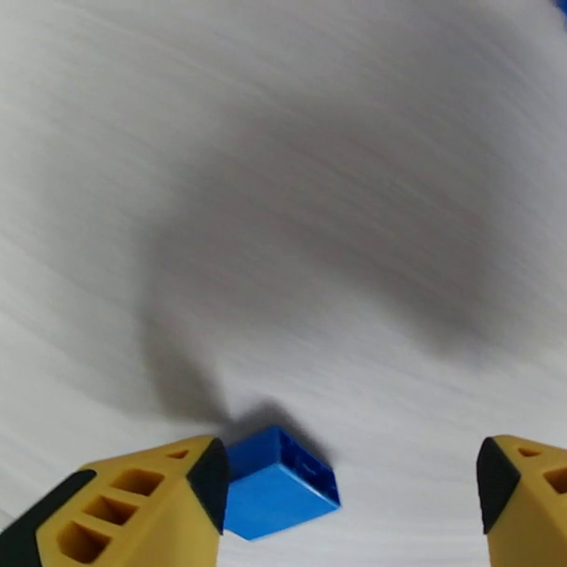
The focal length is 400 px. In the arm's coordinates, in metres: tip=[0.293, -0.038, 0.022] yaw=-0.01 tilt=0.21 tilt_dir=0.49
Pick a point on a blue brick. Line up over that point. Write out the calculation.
Blue brick: pixel (283, 487)
Where the gripper would land: (335, 423)
Offset right in the image ≈ -0.017 m
Offset up in the image ≈ -0.009 m
Image right, in the arm's axes = (cos(yaw), sin(yaw)) = (cos(-0.01), sin(-0.01)) = (1.000, -0.010)
Image up, in the arm's axes = (-sin(yaw), cos(yaw)) = (0.010, 1.000)
Move = offset right × image right + offset up × image up = -0.017 × (1.000, -0.010) + (-0.009) × (0.010, 1.000) = (-0.017, -0.009) m
Target = tip + move = (0.293, -0.038) + (-0.017, -0.009) = (0.276, -0.047) m
Distance to move = √((-0.017)² + (-0.009)²) = 0.019 m
Already lined up (within 0.02 m)? 0.019 < 0.02, so yes
